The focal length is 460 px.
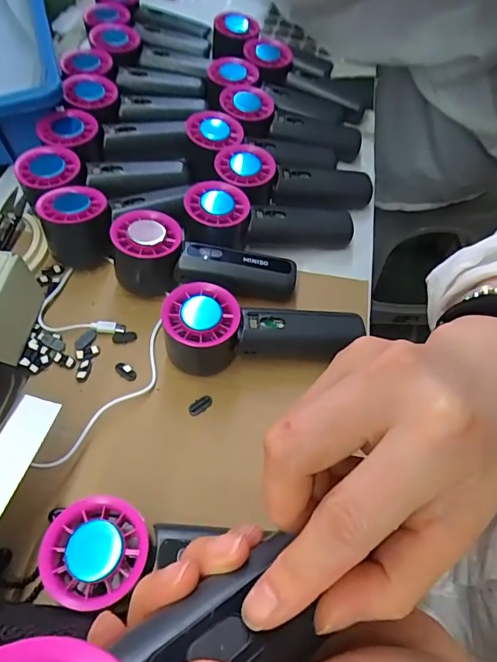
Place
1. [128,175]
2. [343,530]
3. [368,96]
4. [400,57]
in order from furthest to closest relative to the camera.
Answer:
[368,96], [400,57], [128,175], [343,530]

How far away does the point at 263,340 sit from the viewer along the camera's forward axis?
14.12 inches

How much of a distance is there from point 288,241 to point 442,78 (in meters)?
0.392

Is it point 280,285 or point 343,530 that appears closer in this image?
point 343,530

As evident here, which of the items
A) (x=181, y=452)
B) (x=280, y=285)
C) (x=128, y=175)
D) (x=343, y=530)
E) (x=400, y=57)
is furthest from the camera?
(x=400, y=57)

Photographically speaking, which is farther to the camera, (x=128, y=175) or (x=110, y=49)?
(x=110, y=49)

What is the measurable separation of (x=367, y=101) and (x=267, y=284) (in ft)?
1.486

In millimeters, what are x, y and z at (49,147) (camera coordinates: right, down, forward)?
(-188, -173, 441)

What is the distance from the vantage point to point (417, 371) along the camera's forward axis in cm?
13.6

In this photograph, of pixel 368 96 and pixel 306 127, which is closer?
pixel 306 127

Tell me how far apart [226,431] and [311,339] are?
0.325ft

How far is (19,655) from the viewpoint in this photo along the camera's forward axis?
11.2 cm

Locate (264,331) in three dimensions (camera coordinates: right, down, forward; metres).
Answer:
(0.013, 0.001, 0.355)

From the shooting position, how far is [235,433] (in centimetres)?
37.0

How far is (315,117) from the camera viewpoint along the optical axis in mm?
523

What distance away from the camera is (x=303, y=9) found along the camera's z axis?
58.8cm

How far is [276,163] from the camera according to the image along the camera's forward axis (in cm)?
44.8

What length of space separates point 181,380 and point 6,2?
0.595 meters

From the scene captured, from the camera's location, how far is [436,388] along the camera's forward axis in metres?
0.131

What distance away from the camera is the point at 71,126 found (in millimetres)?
480

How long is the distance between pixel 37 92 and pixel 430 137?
0.543 meters

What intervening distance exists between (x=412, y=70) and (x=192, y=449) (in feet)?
1.906

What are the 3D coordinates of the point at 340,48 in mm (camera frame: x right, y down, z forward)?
(120, -369, 603)
